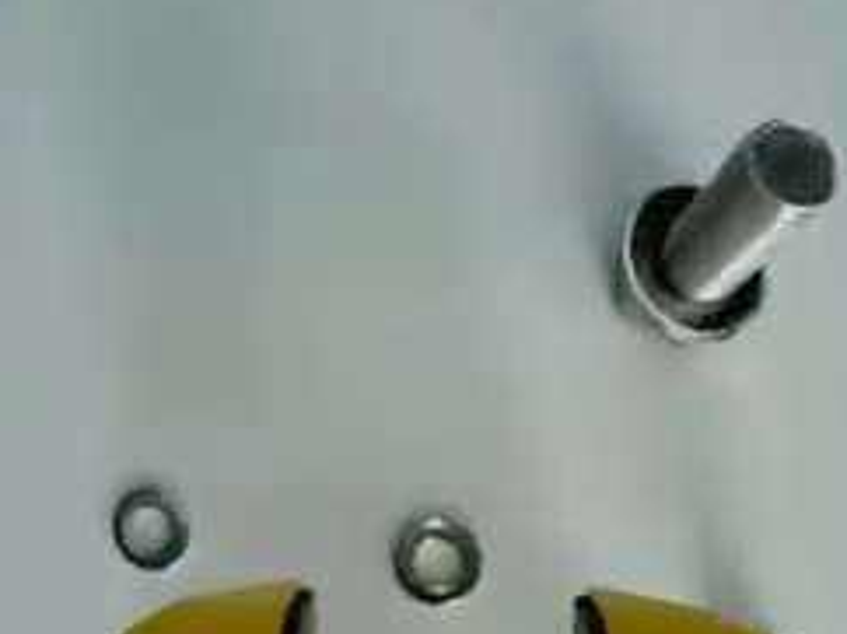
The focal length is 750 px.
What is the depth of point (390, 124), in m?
0.190
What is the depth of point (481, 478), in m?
0.162
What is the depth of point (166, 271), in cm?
17.8
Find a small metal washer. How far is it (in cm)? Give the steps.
Position in the image: (428, 530)
Opposite edges: (393, 560), (481, 560)
Size in pixels = 481 - 393 = 88 px
Physical size: about 1.9 cm
Distance from the camera = focal length * physical size / size in pixels = 750 * 1.9 / 88 = 16.2 cm
